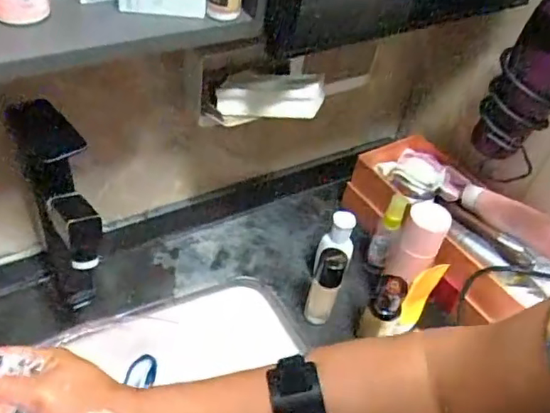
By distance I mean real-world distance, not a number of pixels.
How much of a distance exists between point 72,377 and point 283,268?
1.365ft

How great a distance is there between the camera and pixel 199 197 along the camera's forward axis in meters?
0.767

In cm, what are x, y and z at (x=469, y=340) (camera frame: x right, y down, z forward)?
(12.9, 8.9, 37.2)

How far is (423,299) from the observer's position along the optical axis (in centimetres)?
69.3

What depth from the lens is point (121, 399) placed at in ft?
1.241

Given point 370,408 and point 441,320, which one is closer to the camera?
point 370,408

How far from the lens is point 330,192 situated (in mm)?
876

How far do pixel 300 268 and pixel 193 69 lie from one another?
33.7 cm

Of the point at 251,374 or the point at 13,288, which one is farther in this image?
the point at 13,288

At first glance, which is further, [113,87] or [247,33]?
[113,87]

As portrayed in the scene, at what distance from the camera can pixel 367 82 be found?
2.461 feet

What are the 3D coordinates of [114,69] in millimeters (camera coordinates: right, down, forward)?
(-168, -142, 557)

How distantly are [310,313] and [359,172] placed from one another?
218mm

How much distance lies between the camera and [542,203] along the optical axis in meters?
0.713

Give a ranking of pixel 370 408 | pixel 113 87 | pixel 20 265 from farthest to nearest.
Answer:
pixel 20 265 > pixel 113 87 > pixel 370 408

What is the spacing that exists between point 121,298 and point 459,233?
0.451 m

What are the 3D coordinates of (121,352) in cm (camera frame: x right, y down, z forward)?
(-19.4, 18.3, 67.5)

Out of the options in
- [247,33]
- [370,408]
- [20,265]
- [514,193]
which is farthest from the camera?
[514,193]

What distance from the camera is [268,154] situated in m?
0.817

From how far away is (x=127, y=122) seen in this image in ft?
2.077

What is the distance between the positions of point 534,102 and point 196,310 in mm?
475

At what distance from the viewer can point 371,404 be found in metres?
0.387

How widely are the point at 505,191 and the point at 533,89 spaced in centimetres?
18.5
